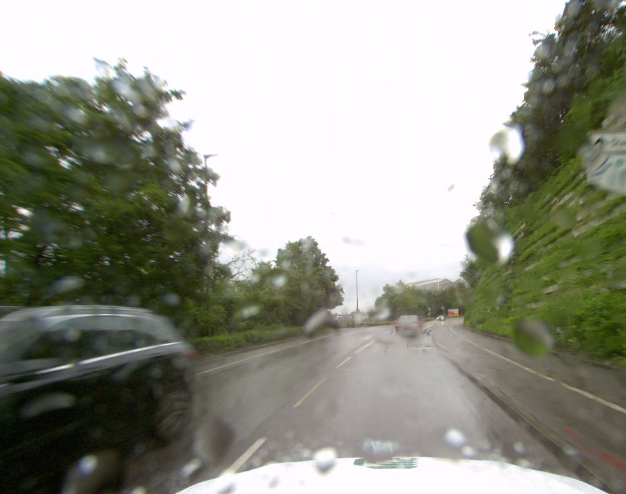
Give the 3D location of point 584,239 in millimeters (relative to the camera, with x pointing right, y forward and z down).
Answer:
(8440, 11118, -277)

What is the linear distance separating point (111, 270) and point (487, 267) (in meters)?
29.6

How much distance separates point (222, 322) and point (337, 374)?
10.5 meters

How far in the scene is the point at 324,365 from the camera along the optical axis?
11.2 m

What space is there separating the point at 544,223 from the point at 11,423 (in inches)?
899

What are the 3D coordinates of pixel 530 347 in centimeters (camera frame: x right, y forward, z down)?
(702, 1136, 316)

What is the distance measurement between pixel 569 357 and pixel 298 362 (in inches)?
301

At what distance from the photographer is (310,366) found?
10.9 m

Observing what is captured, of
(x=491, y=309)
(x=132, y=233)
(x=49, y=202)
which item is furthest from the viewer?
(x=491, y=309)

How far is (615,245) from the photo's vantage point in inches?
377

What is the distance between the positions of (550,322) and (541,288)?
19.0 feet

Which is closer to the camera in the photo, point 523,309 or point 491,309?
point 523,309

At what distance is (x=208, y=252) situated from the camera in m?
12.2

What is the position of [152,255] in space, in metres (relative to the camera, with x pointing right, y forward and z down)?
(-3.63, 9.96, 0.28)

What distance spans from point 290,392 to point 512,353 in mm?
7035

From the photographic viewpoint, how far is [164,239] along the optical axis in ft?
33.7

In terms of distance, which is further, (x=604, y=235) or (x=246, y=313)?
(x=246, y=313)

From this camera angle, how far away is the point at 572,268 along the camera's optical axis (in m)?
11.1

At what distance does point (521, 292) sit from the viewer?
19.6 meters

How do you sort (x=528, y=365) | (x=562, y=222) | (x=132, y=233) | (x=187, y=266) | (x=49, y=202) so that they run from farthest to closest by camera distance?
(x=562, y=222) → (x=187, y=266) → (x=132, y=233) → (x=49, y=202) → (x=528, y=365)

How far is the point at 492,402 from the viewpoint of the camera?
5.56 meters

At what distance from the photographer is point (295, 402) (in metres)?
6.40

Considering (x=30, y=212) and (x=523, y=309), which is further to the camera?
(x=523, y=309)
